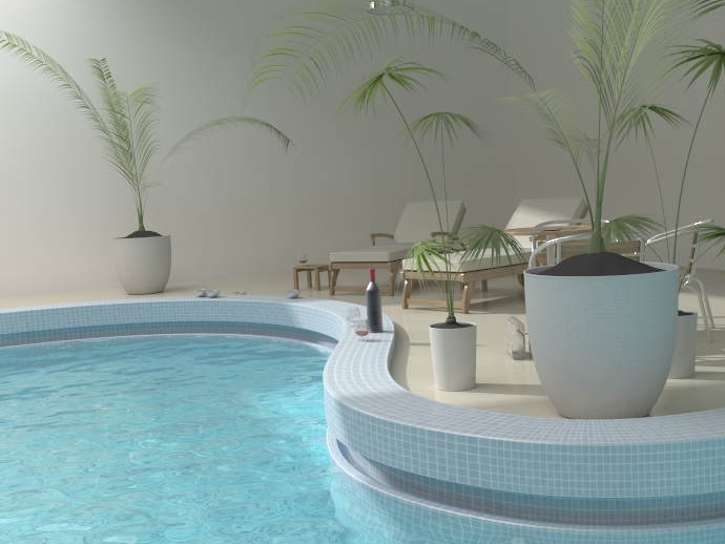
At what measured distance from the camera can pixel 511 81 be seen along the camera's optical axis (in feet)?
43.2

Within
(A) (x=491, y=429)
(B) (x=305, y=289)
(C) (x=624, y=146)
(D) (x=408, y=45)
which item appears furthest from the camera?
(D) (x=408, y=45)

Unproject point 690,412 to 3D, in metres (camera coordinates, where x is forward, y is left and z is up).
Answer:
(4.07, -1.44, -0.62)

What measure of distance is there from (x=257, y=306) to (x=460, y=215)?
2855 millimetres

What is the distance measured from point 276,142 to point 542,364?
849 cm

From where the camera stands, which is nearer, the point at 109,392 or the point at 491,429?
the point at 491,429

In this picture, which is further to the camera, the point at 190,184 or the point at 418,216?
the point at 190,184

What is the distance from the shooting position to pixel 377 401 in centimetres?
425

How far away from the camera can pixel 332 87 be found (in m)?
12.3

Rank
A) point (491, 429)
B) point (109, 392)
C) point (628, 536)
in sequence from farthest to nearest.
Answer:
point (109, 392) > point (491, 429) > point (628, 536)

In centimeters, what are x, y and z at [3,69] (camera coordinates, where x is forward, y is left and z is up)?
(1086, 416, 234)

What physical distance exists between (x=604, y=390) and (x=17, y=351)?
20.6 ft

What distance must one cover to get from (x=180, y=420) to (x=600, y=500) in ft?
9.26

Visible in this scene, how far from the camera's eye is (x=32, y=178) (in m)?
11.0

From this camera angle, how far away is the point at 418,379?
16.6 feet

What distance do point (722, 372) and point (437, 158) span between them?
833cm

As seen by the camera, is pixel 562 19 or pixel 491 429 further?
pixel 562 19

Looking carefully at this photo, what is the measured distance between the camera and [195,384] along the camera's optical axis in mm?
6547

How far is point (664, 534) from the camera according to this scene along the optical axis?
3370mm

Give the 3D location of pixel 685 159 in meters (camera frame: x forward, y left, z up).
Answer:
(9.91, -3.42, 1.19)

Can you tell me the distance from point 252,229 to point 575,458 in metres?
8.96

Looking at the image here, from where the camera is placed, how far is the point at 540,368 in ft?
13.3

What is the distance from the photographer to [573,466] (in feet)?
11.2
